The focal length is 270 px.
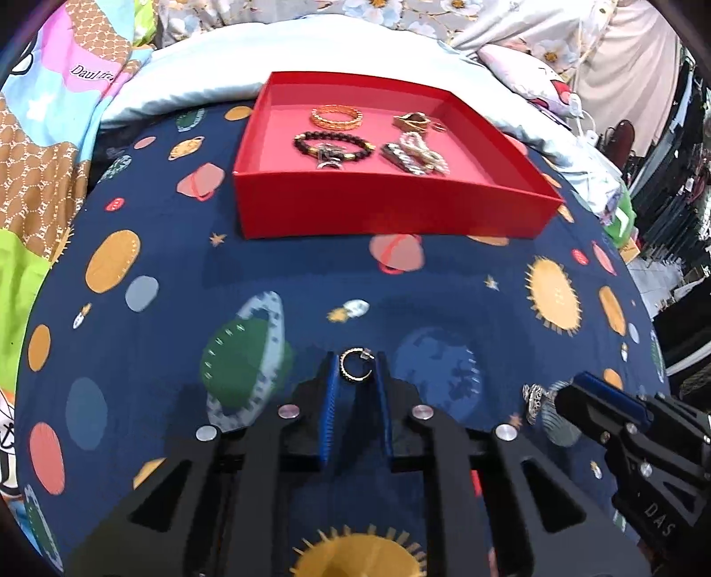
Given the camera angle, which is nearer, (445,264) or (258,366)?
(258,366)

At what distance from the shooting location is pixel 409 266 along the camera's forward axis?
16.8 centimetres

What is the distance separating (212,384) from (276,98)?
316 millimetres

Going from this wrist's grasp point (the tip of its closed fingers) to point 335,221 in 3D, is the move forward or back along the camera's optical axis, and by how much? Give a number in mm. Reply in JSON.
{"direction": "forward", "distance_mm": 27}

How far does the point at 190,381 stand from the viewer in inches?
4.32

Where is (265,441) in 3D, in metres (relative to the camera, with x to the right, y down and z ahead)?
(-0.025, 0.043, 0.065)

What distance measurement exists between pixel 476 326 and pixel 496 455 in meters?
0.105

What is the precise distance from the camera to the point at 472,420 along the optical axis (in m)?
0.122

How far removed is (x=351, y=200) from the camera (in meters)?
0.146

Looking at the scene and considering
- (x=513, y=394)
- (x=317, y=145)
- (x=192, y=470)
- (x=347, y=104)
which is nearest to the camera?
(x=192, y=470)

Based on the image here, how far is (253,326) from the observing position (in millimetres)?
131

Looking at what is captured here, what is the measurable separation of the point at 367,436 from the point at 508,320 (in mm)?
116

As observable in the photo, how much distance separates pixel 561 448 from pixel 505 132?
446 mm

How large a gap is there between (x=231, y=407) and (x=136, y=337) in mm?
70

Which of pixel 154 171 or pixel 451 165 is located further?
pixel 451 165

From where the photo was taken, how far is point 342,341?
135 millimetres

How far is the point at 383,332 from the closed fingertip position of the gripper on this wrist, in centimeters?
2.2

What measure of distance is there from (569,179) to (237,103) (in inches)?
23.92

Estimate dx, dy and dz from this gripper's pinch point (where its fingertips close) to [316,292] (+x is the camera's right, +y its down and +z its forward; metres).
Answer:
(-0.021, -0.033, 0.017)

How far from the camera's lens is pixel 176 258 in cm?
14.4

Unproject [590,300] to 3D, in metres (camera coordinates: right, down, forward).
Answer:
(0.223, 0.011, 0.188)

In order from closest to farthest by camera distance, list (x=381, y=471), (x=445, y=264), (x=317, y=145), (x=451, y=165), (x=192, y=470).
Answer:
1. (x=192, y=470)
2. (x=381, y=471)
3. (x=445, y=264)
4. (x=317, y=145)
5. (x=451, y=165)

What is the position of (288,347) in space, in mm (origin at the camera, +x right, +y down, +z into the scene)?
(-33, 29, 129)

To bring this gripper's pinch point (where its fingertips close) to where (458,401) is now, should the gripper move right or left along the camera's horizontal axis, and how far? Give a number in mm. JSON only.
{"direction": "right", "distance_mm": 54}

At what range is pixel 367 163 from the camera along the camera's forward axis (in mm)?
222

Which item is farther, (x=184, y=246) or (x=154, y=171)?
(x=154, y=171)

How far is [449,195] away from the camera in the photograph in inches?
5.97
